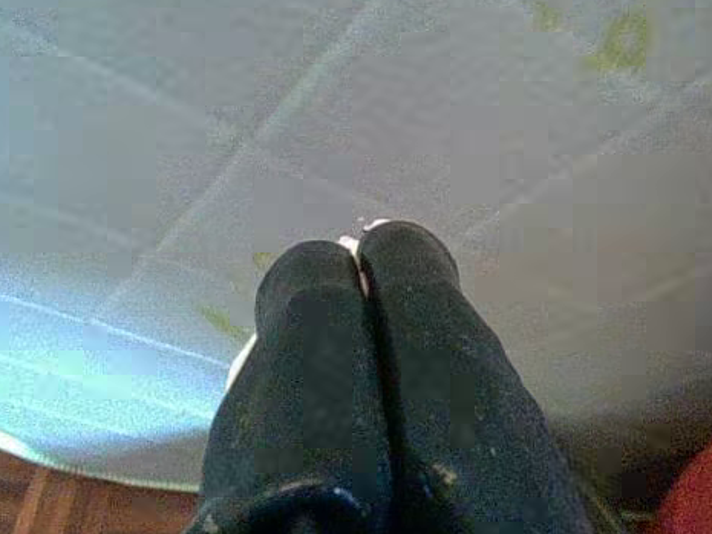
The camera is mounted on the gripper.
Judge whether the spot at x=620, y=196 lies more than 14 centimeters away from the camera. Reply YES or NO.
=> YES
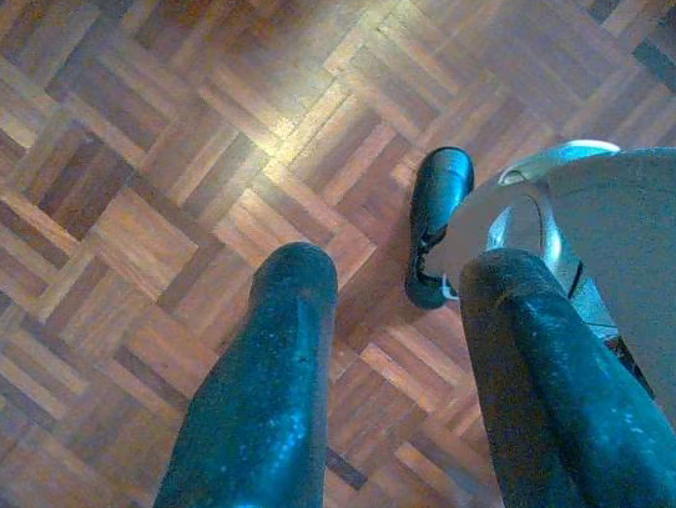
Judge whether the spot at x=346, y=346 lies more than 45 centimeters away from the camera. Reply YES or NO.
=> YES
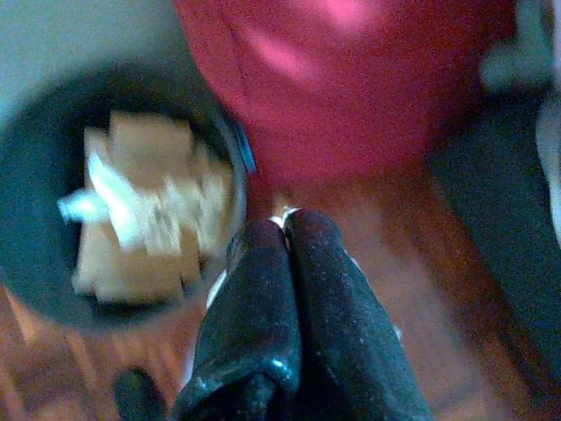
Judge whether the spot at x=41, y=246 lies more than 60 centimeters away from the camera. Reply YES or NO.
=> NO
